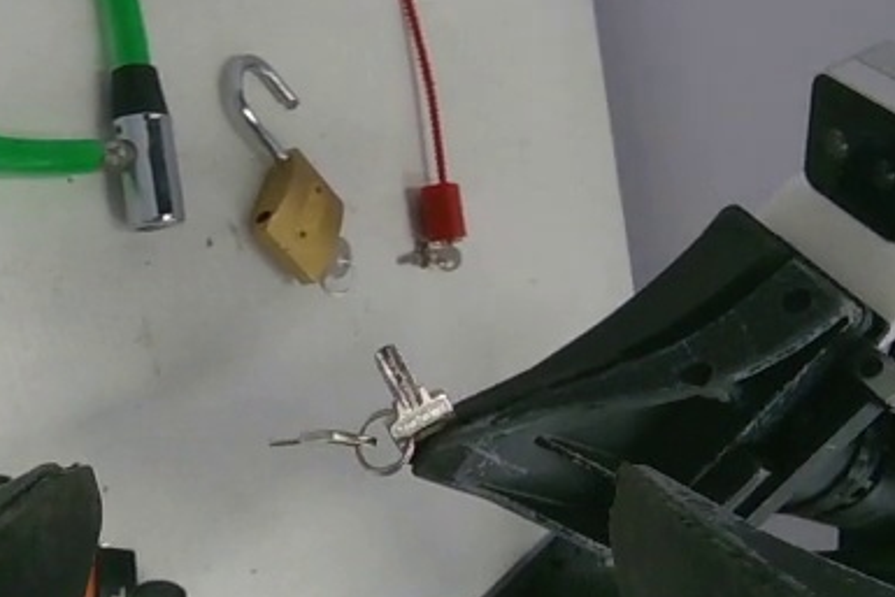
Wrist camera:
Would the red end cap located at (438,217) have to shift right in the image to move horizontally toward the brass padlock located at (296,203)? no
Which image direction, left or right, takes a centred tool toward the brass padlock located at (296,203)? left
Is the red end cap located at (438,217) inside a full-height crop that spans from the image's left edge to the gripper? no
